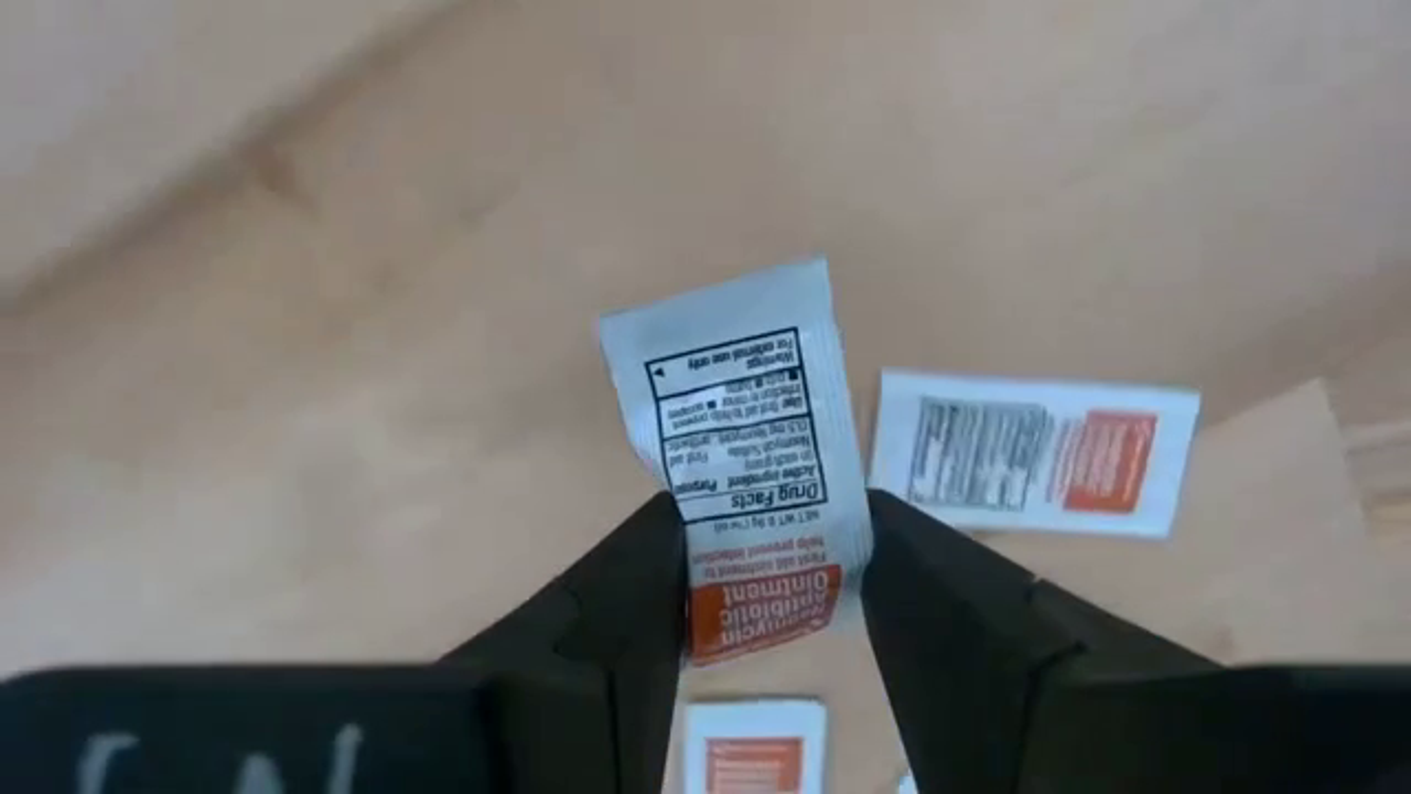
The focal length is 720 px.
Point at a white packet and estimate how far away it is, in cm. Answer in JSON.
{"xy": [722, 353], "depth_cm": 9.6}
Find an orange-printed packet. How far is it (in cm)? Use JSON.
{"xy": [1006, 453], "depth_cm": 14.3}
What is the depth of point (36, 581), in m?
0.145
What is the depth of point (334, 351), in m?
0.133
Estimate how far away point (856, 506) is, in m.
0.099
